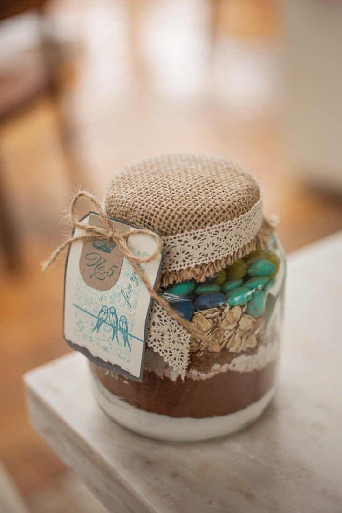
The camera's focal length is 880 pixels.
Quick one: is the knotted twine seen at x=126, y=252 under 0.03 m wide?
No
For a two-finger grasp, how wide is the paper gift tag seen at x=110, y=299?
I'd say 0.041 m.
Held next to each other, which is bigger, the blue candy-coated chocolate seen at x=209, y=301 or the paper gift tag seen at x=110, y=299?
The bigger one is the paper gift tag.
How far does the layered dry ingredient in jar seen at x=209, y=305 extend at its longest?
It's about 0.135 m long.
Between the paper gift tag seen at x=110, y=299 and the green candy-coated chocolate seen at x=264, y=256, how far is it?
That's roughly 0.079 m.
